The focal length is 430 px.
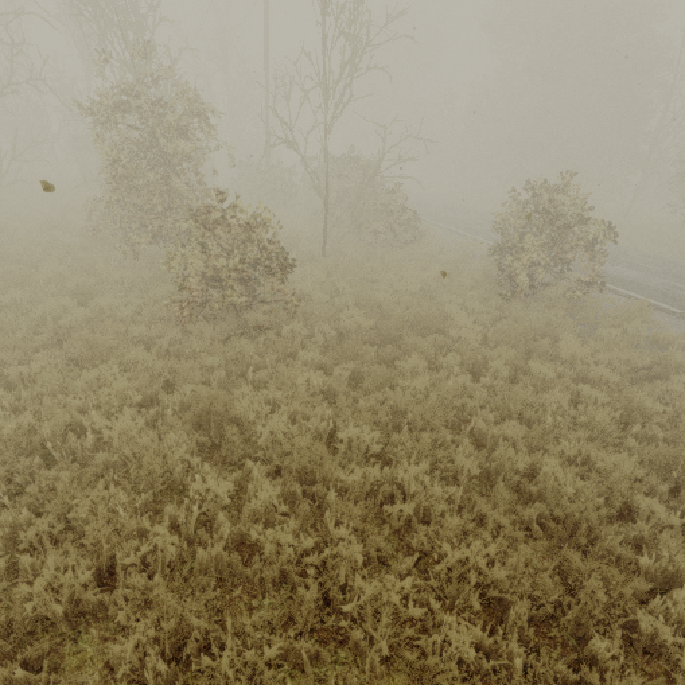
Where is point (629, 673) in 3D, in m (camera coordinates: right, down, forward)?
(2.33, 2.69, 3.58)

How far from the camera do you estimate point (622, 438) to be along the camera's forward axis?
693 centimetres

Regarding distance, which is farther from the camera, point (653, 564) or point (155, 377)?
point (155, 377)

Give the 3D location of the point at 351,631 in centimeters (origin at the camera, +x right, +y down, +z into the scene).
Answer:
(7, 242, 361)

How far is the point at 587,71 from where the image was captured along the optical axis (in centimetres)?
2859

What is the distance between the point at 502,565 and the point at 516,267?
867 cm

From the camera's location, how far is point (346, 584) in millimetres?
4078

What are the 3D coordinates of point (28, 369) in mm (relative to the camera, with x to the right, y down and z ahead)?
(-4784, 408, 6413)

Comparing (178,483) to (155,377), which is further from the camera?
(155,377)

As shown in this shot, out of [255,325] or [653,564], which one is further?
[255,325]

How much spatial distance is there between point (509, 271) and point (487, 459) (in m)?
7.54

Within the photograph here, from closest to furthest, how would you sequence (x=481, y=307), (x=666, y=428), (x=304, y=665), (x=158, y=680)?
(x=158, y=680) < (x=304, y=665) < (x=666, y=428) < (x=481, y=307)

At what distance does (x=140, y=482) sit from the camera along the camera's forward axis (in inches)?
188

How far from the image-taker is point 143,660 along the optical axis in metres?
3.21

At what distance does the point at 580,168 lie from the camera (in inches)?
1132

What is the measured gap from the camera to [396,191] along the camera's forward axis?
53.1 feet

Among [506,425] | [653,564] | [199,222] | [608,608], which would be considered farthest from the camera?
[199,222]

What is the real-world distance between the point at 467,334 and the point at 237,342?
445cm

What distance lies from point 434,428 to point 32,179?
26765mm

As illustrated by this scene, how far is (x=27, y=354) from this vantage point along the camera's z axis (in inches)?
279

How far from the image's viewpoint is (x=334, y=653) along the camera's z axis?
3.65 m

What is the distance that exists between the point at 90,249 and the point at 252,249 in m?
7.22
